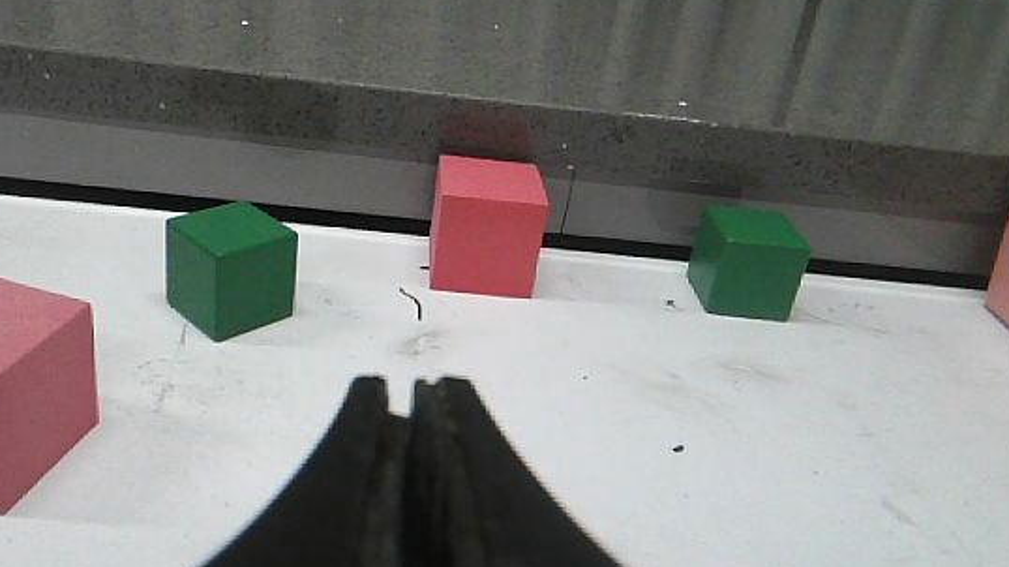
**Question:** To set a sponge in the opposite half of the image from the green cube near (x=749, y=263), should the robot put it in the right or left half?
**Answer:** left

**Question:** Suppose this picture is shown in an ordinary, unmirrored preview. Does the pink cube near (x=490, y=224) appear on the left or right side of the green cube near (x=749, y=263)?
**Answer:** left

